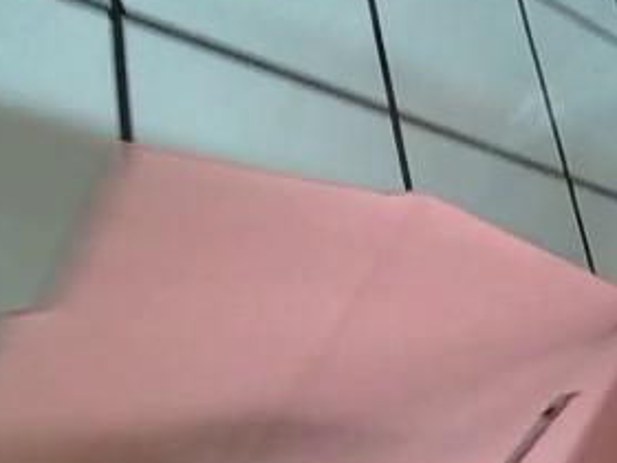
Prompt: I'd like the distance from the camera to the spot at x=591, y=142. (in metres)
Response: about 0.381 m

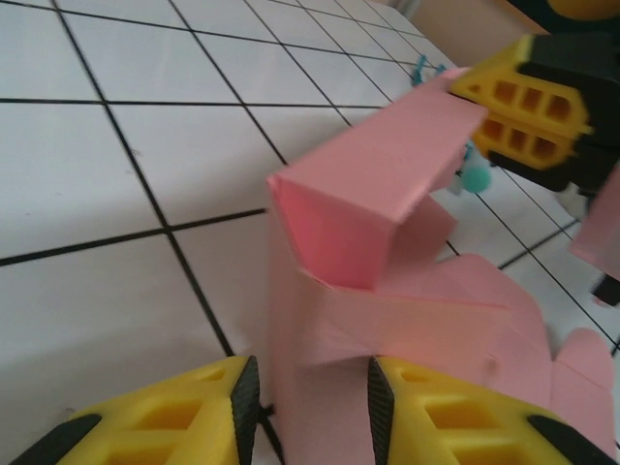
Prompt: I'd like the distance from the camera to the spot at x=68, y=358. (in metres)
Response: about 0.140 m

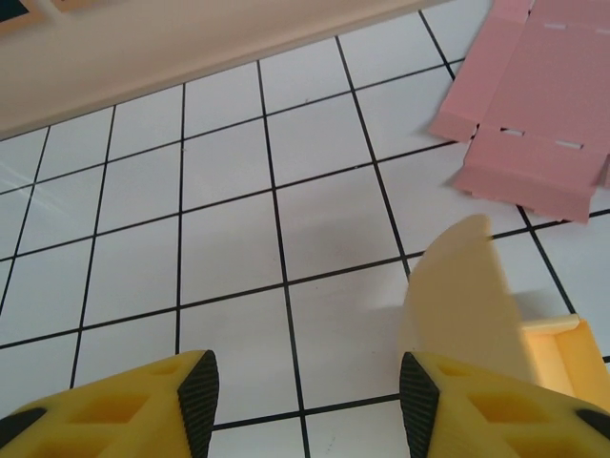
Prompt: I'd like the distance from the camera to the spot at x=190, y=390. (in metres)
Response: about 0.076 m

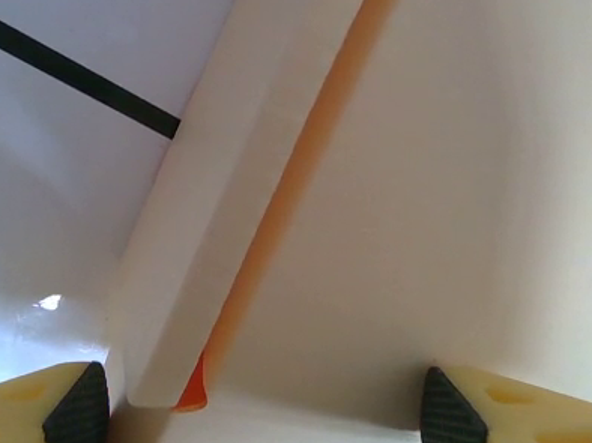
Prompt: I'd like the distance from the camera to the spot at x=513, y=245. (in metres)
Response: about 0.117 m

